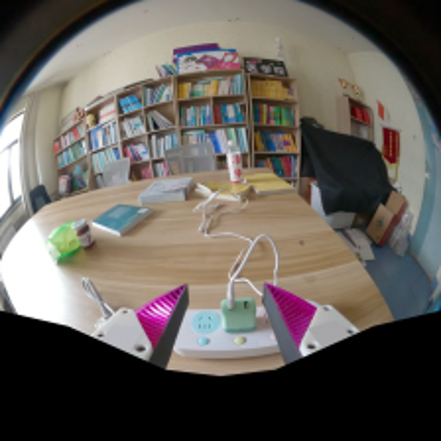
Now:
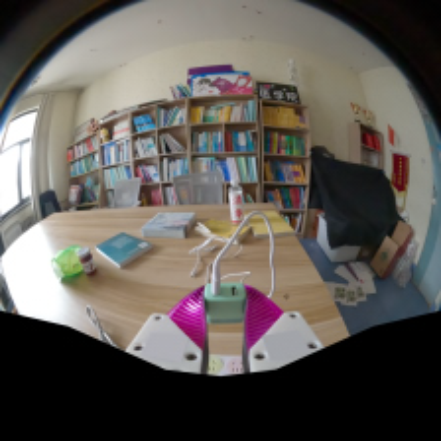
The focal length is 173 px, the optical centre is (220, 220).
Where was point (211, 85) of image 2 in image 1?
[198, 62]
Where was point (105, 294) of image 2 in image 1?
[106, 264]
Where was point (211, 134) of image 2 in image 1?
[199, 108]
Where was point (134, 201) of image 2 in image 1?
[125, 181]
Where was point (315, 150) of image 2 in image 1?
[305, 121]
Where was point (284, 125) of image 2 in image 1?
[272, 96]
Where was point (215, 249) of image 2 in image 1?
[219, 206]
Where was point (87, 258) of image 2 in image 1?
[84, 230]
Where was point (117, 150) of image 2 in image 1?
[104, 134]
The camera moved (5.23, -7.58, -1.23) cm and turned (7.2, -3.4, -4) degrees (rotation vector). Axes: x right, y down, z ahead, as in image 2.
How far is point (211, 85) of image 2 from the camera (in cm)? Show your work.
Match in image 1: (198, 62)
Lens distortion: too large to triangulate
Depth ≈ 158.0 cm
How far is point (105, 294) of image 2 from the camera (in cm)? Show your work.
Match in image 1: (106, 264)
Lens distortion: too large to triangulate
Depth ≈ 38.8 cm
